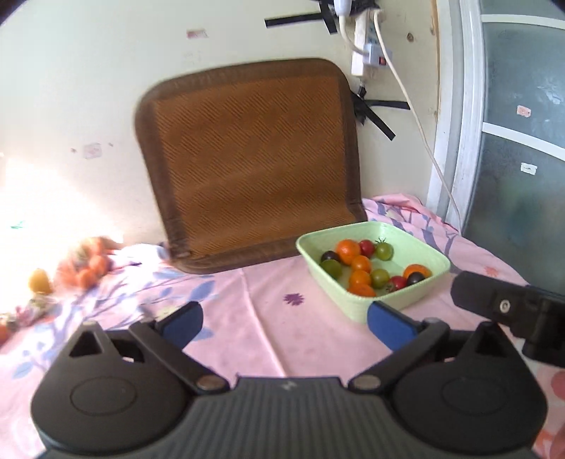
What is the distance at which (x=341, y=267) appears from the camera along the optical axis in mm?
366

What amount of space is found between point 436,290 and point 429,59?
0.544m

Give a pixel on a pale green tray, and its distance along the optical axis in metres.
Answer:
[435, 259], 0.327 metres

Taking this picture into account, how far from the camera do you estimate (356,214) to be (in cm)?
52.9

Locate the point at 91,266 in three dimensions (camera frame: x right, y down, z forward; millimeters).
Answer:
(-351, 41, 370)

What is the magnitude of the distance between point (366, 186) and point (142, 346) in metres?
0.556

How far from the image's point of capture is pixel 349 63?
0.411 m

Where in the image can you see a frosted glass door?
(522, 141)

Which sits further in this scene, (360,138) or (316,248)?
(360,138)

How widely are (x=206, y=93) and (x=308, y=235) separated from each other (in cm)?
27.9

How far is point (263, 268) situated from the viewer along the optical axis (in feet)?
1.320

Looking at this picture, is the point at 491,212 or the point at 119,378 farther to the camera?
the point at 491,212

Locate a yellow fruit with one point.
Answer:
[39, 280]

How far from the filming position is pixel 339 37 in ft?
1.254

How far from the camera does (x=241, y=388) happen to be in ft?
0.173

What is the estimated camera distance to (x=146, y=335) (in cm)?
8.0

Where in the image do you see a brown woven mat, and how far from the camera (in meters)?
(250, 166), 0.438 meters

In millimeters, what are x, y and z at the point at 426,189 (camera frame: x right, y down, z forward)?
(369, -144, 626)

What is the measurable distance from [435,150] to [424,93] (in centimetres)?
15.2

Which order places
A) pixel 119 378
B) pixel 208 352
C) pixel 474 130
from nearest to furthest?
1. pixel 119 378
2. pixel 208 352
3. pixel 474 130

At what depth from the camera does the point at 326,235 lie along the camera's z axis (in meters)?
0.404
